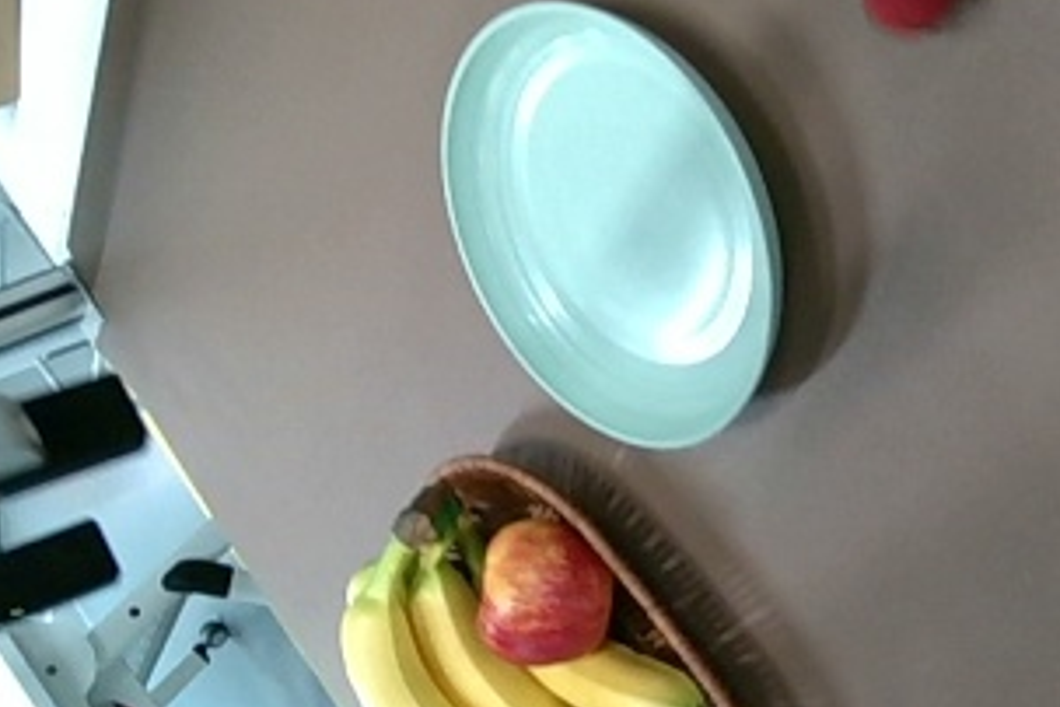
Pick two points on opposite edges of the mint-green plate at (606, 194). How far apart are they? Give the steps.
True size: about 19.5 cm
Opposite edges: (521, 8), (706, 439)
Size in the image = sqrt((706 - 521)^2 + (439 - 8)^2) = 469 px
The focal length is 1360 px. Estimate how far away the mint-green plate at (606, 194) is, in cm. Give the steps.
Distance = focal length * true size / size in the image = 1360 * 19.5 / 469 = 56.5 cm
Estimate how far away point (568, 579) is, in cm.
67.2
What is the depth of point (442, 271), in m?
0.712
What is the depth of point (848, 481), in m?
0.564
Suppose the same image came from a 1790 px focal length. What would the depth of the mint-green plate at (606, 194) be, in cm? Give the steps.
Distance = focal length * true size / size in the image = 1790 * 19.5 / 469 = 74.4 cm
